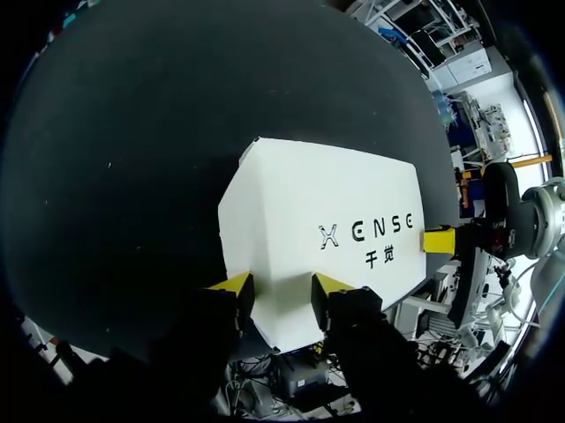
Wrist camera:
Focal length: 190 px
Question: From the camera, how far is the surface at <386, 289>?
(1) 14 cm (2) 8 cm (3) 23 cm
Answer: 1

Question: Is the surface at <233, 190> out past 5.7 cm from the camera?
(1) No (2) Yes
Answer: 2

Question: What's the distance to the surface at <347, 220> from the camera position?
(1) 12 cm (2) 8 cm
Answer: 1

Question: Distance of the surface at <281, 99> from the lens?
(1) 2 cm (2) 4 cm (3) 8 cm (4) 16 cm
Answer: 4

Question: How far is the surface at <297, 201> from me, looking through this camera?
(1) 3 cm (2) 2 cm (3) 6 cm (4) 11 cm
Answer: 4

